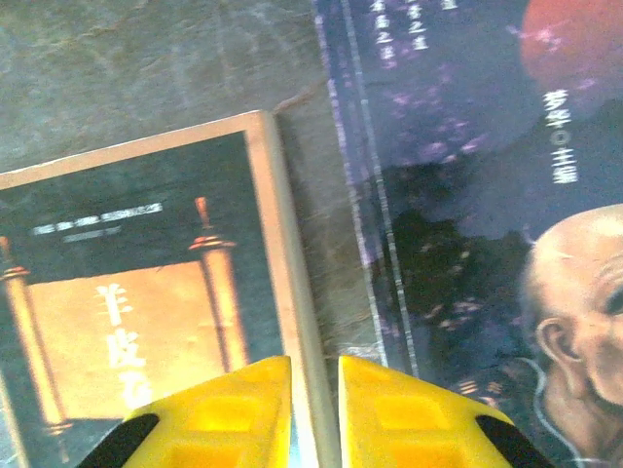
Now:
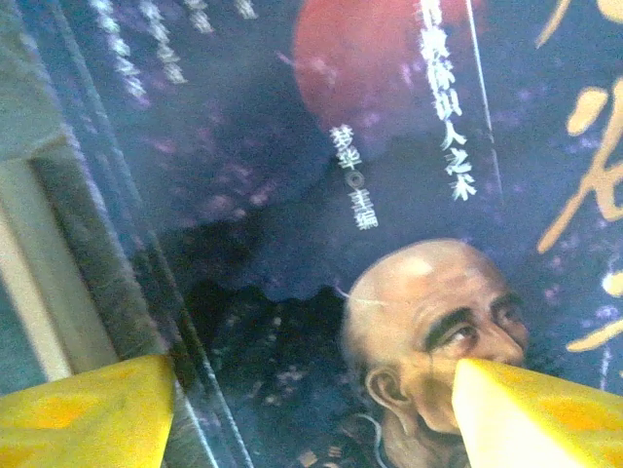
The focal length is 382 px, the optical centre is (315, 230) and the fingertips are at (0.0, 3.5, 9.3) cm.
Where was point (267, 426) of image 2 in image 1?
[438, 347]
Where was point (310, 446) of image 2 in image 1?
[472, 375]
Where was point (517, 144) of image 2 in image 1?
out of view
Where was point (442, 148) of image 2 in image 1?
out of view
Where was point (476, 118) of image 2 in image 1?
out of view
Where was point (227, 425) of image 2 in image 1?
[404, 338]
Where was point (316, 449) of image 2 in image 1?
[477, 380]
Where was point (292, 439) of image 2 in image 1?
[457, 364]
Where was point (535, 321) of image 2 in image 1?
out of view
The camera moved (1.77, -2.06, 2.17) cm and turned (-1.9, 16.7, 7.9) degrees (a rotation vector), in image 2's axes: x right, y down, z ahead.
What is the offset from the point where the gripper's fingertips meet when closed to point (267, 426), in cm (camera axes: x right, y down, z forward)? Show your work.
Match in image 1: (438, 347)
Lens distortion: small
Without the rotation = (438, 347) rotated by (1.9, -16.7, -7.9) degrees = (335, 318)
Disparity in y = 318 - 426 = -108 px
Pixels from centre = 318 - 230 = 88 px
Depth = (focal length * move down - pixels from centre * move ahead) / disparity = (382 * (-2.06) - 88 * 2.17) / (-108) = (-786.92 - 190.96) / (-108) = -977.88 / (-108) = 9.1 cm
Right of the camera = (x - centre x) * depth / focal length = (267 - 315) * 9.1 / 382 = -1.1 cm
Down from the camera = (y - centre y) * depth / focal length = (426 - 230) * 9.1 / 382 = 4.7 cm
Offset = (right, down, depth) - fingertips = (-1.1, 4.7, 9.1) - (0.0, 3.5, 9.3) = (-1.1, 1.2, -0.2) cm
Is that point where the fingertips would close? yes
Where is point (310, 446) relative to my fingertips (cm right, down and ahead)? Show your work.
Match in image 1: (472, 375)
Lens distortion: small
Without the rotation = (472, 375) rotated by (1.9, -16.7, -7.9) degrees = (368, 337)
Disparity in y = 337 - 446 = -109 px
Pixels from centre = 337 - 230 = 107 px
Depth = (focal length * move down - pixels from centre * move ahead) / disparity = (382 * (-2.06) - 107 * 2.17) / (-109) = (-786.92 - 232.19) / (-109) = -1019.11 / (-109) = 9.3 cm
Right of the camera = (x - centre x) * depth / focal length = (310 - 315) * 9.3 / 382 = -0.1 cm
Down from the camera = (y - centre y) * depth / focal length = (446 - 230) * 9.3 / 382 = 5.3 cm
Offset = (right, down, depth) - fingertips = (-0.1, 5.3, 9.3) - (0.0, 3.5, 9.3) = (-0.1, 1.8, 0.0) cm
Is that point where the fingertips would close? maybe
